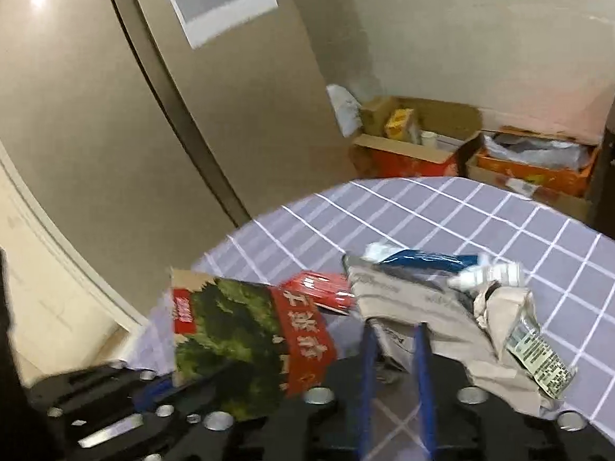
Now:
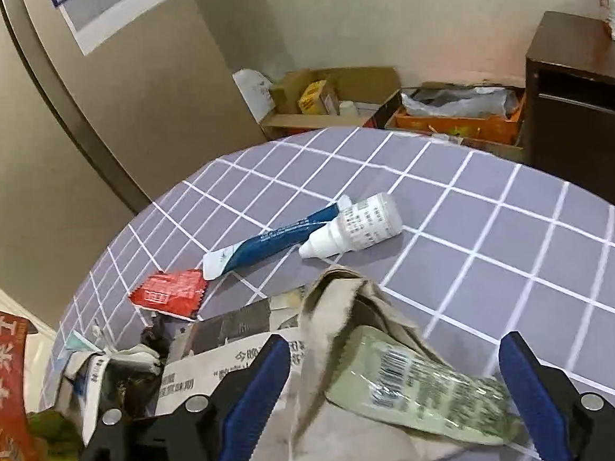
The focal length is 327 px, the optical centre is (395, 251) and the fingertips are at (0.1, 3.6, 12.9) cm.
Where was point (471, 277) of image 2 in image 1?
[563, 309]
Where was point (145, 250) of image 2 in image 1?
[284, 249]
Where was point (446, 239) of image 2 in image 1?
[549, 281]
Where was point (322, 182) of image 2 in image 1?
[458, 225]
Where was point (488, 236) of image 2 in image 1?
[576, 283]
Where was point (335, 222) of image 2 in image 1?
[480, 270]
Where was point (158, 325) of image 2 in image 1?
[318, 313]
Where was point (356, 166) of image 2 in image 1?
[483, 216]
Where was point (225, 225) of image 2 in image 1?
[369, 242]
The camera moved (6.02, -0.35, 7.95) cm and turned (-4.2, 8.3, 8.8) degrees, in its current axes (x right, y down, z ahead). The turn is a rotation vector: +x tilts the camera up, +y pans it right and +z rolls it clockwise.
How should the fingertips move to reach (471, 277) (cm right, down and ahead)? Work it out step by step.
Same point in image 1: (563, 309)
Lens distortion: too large to triangulate
Depth by eye ≈ 15.9 cm
Right of the camera = (x − centre x) × depth / focal length = (471 − 395) × 15.9 / 327 = 3.7 cm
Down from the camera = (y − centre y) × depth / focal length = (277 − 251) × 15.9 / 327 = 1.3 cm
From the fingertips = (right, down, depth) − fingertips = (3.7, 1.3, 15.9) − (0.1, 3.6, 12.9) = (3.6, -2.3, 3.0) cm
Between the fingers? no
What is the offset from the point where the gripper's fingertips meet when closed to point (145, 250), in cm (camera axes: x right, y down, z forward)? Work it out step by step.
Same point in image 1: (284, 249)
Lens distortion: too large to triangulate
Depth by eye ≈ 23.7 cm
Right of the camera ≈ -23.0 cm
Down from the camera ≈ -0.1 cm
From the fingertips = (right, down, depth) − fingertips = (-23.0, -0.1, 23.7) − (0.1, 3.6, 12.9) = (-23.1, -3.7, 10.8) cm
Between the fingers? no
